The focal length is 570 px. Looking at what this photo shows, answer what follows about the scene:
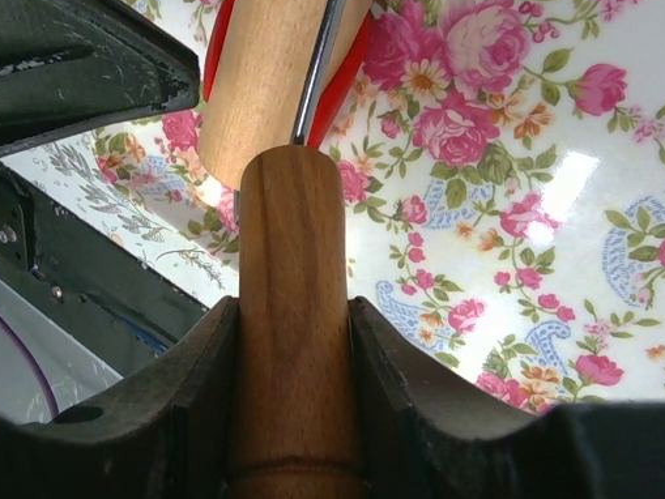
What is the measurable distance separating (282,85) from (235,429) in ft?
0.365

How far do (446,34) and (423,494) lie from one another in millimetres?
164

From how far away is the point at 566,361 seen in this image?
8.95 inches

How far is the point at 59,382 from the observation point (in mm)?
485

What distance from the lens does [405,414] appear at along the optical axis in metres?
0.076

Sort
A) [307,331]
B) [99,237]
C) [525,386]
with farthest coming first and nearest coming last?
1. [99,237]
2. [525,386]
3. [307,331]

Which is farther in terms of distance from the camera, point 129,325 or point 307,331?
point 129,325

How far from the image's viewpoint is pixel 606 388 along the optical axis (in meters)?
0.225

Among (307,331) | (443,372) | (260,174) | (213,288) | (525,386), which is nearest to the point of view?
(443,372)

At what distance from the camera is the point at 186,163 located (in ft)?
0.936

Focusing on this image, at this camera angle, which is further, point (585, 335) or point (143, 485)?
point (585, 335)

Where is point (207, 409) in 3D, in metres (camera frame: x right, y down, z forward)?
(-0.021, 0.027, 0.094)

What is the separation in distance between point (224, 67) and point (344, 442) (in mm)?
131

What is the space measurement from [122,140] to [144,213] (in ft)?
0.152

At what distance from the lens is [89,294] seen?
15.47 inches

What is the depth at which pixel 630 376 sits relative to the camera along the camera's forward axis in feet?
0.713

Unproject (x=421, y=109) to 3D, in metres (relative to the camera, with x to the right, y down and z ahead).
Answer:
(0.032, -0.052, 0.208)

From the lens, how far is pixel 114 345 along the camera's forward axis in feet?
1.321

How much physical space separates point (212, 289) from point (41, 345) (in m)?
0.241

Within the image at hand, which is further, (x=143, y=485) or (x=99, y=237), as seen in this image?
(x=99, y=237)

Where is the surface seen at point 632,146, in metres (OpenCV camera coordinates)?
(0.094, -0.032, 0.181)

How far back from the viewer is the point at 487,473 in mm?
47
